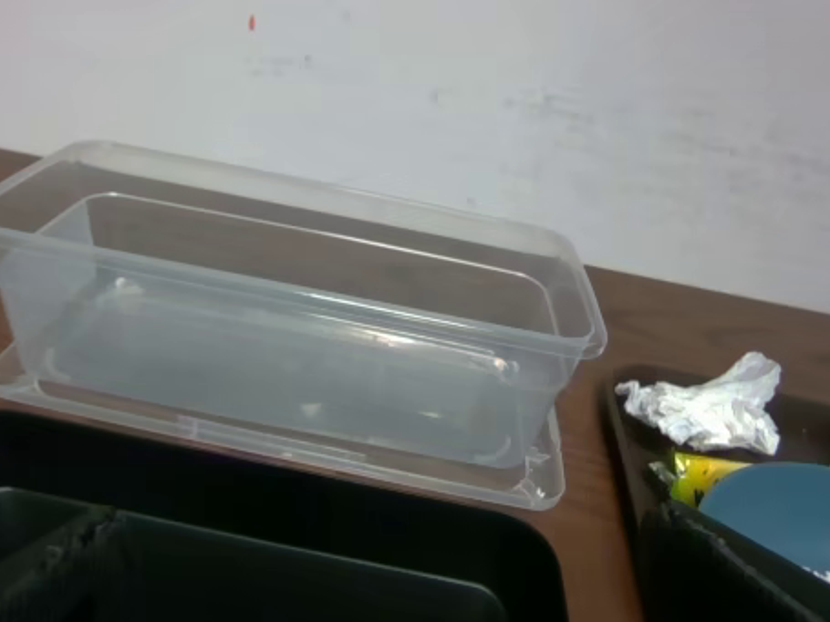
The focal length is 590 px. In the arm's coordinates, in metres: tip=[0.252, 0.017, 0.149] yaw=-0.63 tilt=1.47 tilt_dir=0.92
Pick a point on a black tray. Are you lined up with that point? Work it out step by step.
Black tray: pixel (289, 560)
Going straight down, the gripper lands: below the picture
Gap right in the picture: about -0.013 m
Gap up in the picture: about 0.109 m
Picture right, in the arm's axes = (cos(yaw), sin(yaw)) = (cos(-0.63), sin(-0.63)) = (0.808, -0.589)
Picture up, in the arm's axes = (-sin(yaw), cos(yaw)) = (0.589, 0.808)
Move = gap right * picture right + gap up * picture up = -0.013 * (0.808, -0.589) + 0.109 * (0.589, 0.808) = (0.054, 0.096) m
Target = tip + move = (0.252, 0.017) + (0.054, 0.096) = (0.306, 0.113) m
Length of the move = sqrt(0.054^2 + 0.096^2) = 0.110 m
Lined up (within 0.02 m)? 0.110 >= 0.02, so no
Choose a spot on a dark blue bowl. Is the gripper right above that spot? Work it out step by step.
Dark blue bowl: pixel (823, 515)
Going straight down, the gripper lands: below the picture
Gap right in the picture: about 0.260 m
Gap up in the picture: about 0.146 m
Picture right, in the arm's axes = (cos(yaw), sin(yaw)) = (cos(-0.63), sin(-0.63)) = (0.808, -0.589)
Picture up, in the arm's axes = (-sin(yaw), cos(yaw)) = (0.589, 0.808)
Move = gap right * picture right + gap up * picture up = 0.260 * (0.808, -0.589) + 0.146 * (0.589, 0.808) = (0.296, -0.035) m
Target = tip + move = (0.252, 0.017) + (0.296, -0.035) = (0.548, -0.018) m
Length of the move = sqrt(0.296^2 + (-0.035)^2) = 0.298 m
Lined up (within 0.02 m)? 0.298 >= 0.02, so no
